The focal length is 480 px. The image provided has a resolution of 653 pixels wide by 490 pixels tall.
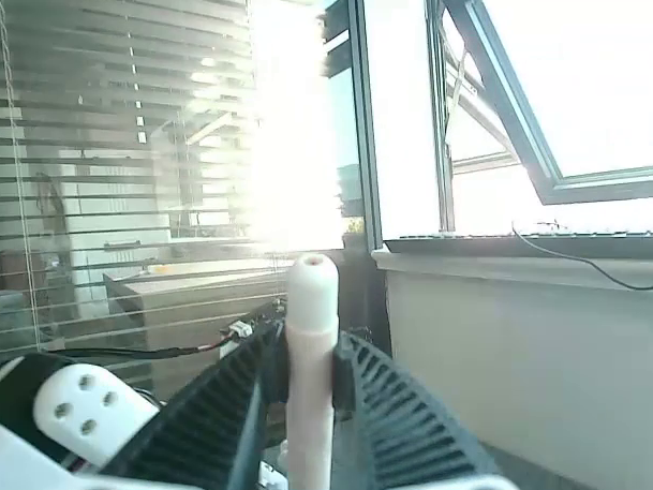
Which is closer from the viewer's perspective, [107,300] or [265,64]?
[107,300]

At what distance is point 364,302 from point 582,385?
36.3cm

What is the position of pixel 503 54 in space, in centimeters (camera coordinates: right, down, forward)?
(33.4, -36.0, 91.4)

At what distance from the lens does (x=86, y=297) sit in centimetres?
64.4

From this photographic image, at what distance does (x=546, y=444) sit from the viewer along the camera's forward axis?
576mm

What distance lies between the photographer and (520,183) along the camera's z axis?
1.111 meters

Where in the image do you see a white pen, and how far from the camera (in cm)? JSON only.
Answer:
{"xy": [312, 298], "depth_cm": 11.8}

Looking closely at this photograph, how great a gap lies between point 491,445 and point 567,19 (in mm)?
681

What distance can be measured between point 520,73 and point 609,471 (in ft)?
2.294

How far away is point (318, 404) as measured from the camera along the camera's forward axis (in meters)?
0.128

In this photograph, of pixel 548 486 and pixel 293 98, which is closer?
pixel 548 486

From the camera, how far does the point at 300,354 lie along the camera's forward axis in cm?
12.2

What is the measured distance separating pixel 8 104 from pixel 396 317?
2.016ft

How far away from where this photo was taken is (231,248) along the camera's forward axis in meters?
0.726

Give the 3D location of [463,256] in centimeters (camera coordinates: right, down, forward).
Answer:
(17.4, 1.5, 60.8)

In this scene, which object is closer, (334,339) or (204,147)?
(334,339)

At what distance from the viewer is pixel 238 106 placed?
0.741 metres

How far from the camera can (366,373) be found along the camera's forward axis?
108 millimetres
